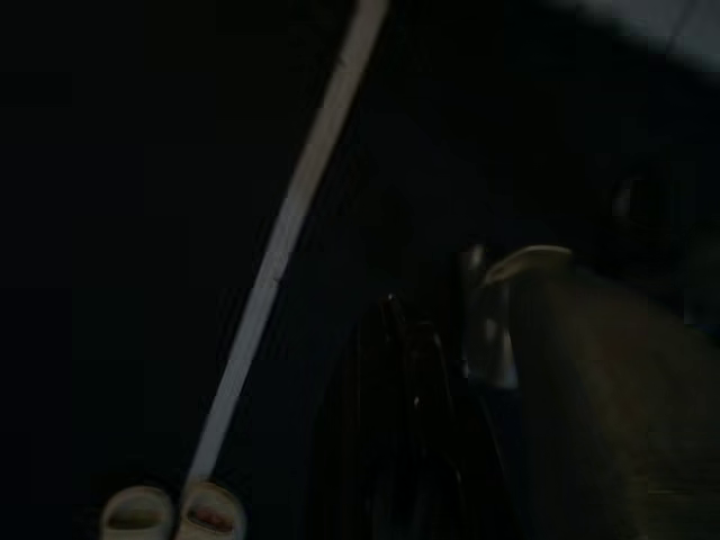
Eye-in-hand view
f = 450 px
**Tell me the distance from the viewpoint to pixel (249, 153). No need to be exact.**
60 cm

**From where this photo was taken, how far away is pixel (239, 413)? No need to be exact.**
67 cm

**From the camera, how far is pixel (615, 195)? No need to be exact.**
58 cm

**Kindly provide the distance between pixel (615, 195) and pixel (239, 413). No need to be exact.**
61 cm

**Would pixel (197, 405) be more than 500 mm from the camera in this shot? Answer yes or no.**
yes

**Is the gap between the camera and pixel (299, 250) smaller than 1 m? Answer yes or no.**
yes

